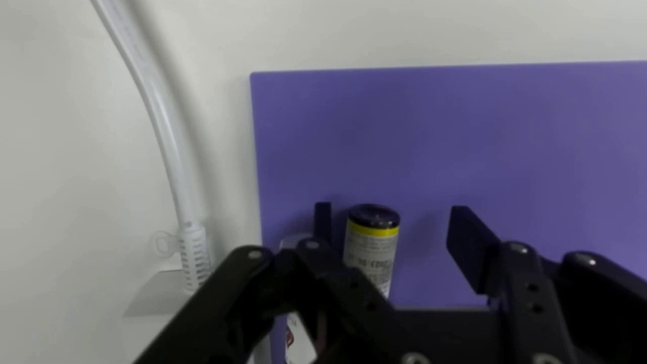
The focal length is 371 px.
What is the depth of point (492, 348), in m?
0.084
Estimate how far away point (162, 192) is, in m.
0.179
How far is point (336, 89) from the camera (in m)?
0.167
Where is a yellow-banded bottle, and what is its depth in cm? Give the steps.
Pixel: (372, 252)
Edges: (344, 245), (395, 253)
Span in the image = √((395 - 344)² + (253 - 245)²) = 52 px
Actual span ≈ 2.4 cm
Depth = focal length · actual span / span in the image = 371 · 2.4 / 52 = 17.1 cm
